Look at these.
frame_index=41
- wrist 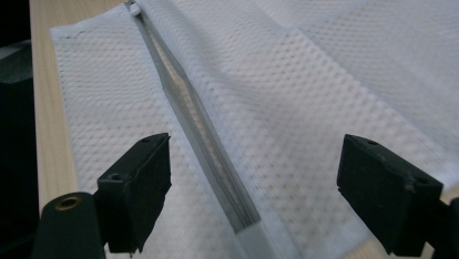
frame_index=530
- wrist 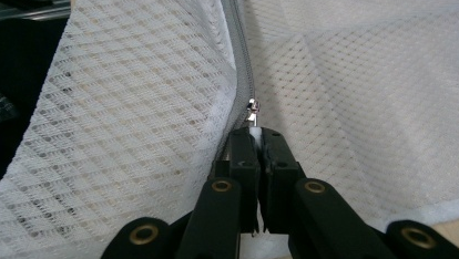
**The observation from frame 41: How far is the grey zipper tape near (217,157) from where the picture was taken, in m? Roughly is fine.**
0.16 m.

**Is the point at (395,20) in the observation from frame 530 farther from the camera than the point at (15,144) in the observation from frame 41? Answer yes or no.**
No.

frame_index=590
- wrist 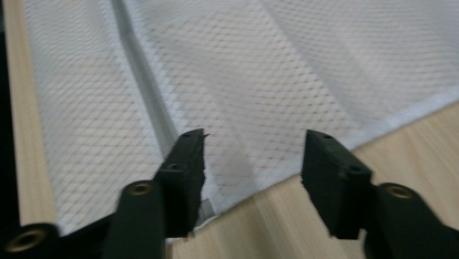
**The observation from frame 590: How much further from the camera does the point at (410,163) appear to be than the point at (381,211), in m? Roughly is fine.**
0.10 m.

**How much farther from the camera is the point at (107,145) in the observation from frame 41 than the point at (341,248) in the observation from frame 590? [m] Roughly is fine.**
0.03 m.

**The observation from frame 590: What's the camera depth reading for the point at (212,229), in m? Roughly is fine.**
0.14 m.

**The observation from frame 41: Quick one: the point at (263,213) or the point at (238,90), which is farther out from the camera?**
The point at (238,90).

